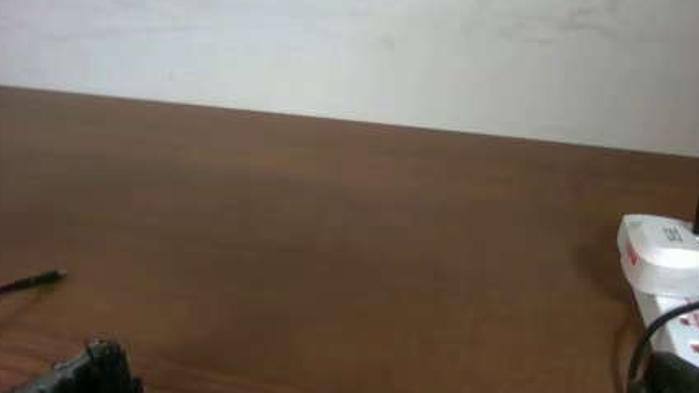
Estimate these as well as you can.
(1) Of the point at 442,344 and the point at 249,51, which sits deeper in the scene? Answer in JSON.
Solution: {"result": "point at 249,51"}
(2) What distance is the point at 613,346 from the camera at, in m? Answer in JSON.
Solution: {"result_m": 0.333}
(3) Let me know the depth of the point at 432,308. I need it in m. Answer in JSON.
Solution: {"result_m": 0.363}
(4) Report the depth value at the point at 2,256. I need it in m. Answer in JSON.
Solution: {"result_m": 0.411}
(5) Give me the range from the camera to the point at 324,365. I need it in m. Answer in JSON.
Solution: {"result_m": 0.321}
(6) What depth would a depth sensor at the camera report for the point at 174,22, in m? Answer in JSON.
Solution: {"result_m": 0.632}
